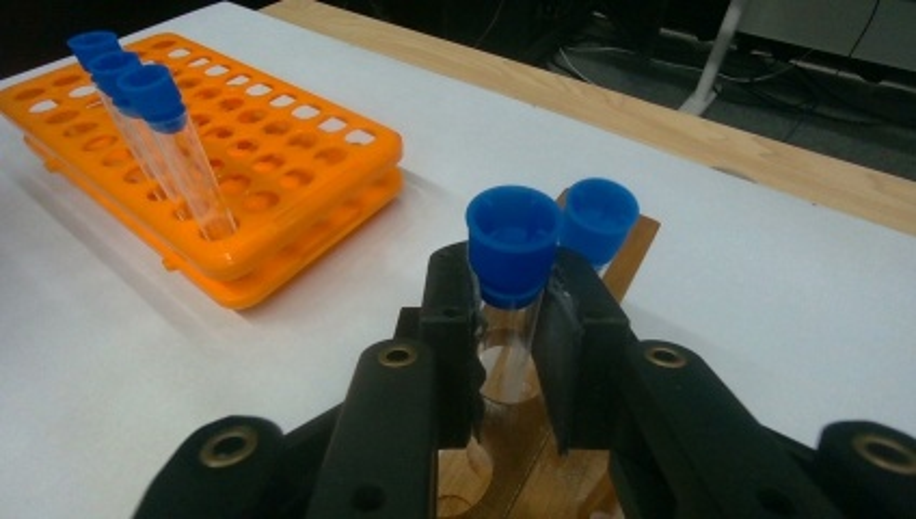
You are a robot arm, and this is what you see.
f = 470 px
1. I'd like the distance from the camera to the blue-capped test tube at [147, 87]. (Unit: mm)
152
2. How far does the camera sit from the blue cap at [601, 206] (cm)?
8.9
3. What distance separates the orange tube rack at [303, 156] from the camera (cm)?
24.4
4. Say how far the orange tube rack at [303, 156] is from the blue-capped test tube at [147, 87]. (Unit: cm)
9.5
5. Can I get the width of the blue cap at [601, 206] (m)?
0.013
